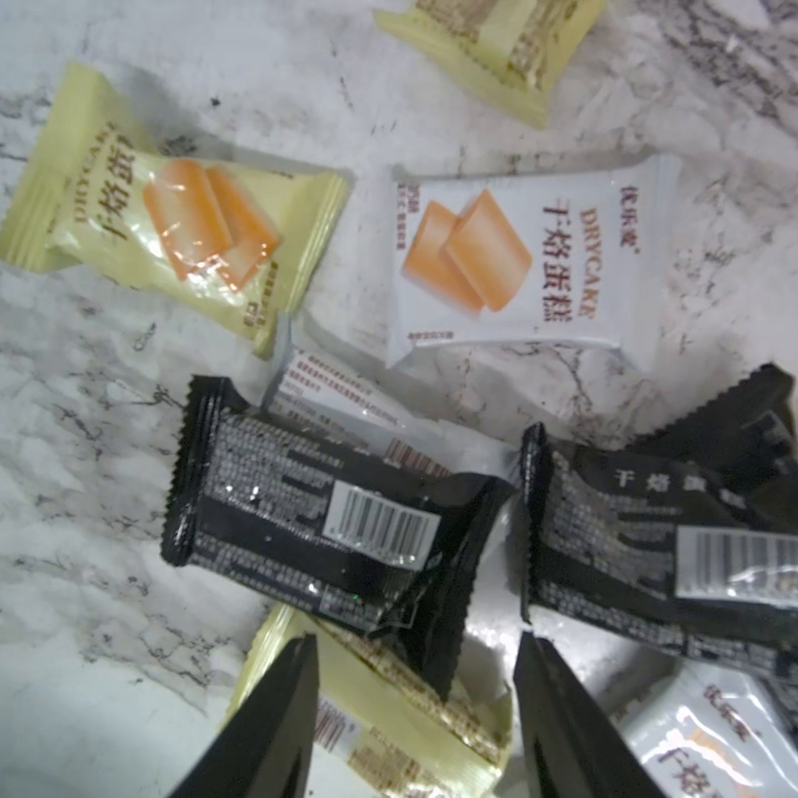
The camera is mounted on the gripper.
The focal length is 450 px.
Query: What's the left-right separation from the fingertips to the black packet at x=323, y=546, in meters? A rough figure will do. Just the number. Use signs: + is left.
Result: +0.02
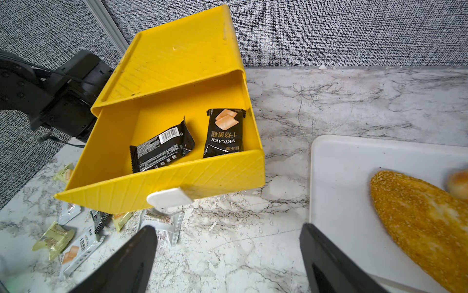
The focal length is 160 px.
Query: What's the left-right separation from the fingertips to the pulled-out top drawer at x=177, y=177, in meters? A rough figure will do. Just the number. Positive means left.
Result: +0.04
